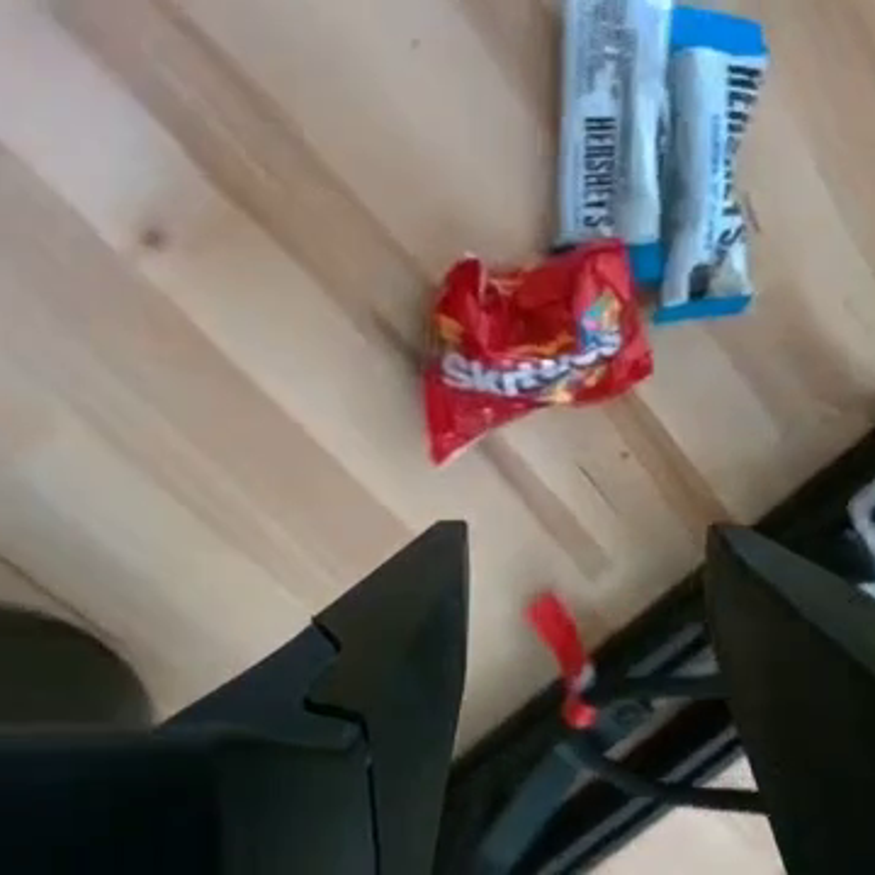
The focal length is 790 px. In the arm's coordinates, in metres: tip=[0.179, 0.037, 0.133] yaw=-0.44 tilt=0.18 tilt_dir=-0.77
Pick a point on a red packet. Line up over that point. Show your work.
Red packet: at (538, 348)
Spot straight below the gripper: (500, 323)
Error right in the picture ≈ 0.011 m
Error up in the picture ≈ -0.007 m
Picture right, in the arm's axes = (cos(yaw), sin(yaw)) = (cos(-0.44), sin(-0.44)) = (0.905, -0.426)
Picture up, in the arm's axes = (-sin(yaw), cos(yaw)) = (0.426, 0.905)
Move = error right · picture right + error up · picture up = 0.011 · (0.905, -0.426) + (-0.007) · (0.426, 0.905) = (0.007, -0.011) m
New position = tip + move = (0.179, 0.037) + (0.007, -0.011) = (0.186, 0.026) m
Distance to move = √(0.007² + (-0.011)²) = 0.013 m
Lined up already (within 0.02 m)? 0.013 < 0.02, so yes
